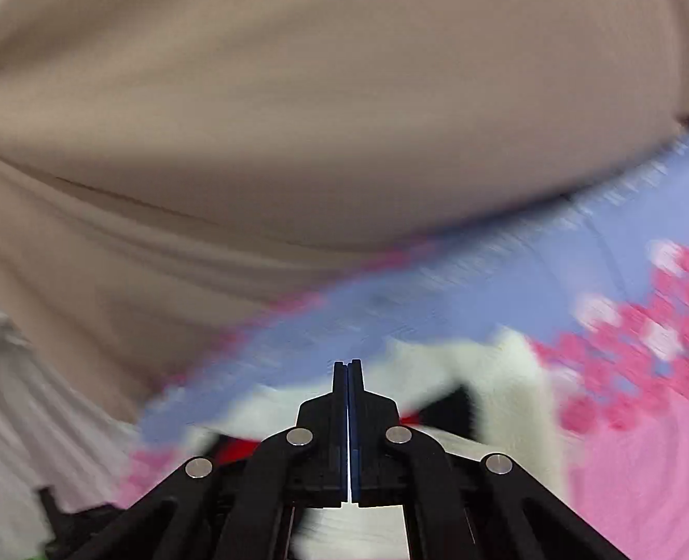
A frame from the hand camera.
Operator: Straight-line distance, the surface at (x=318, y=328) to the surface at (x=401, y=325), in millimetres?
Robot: 149 millimetres
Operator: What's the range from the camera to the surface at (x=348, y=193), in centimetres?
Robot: 39.2 centimetres
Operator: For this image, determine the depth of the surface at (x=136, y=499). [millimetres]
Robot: 432 millimetres
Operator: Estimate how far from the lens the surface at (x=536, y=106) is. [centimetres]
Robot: 26.2 centimetres
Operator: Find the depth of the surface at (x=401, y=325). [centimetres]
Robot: 37.5 centimetres
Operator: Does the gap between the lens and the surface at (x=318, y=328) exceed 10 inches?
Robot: Yep
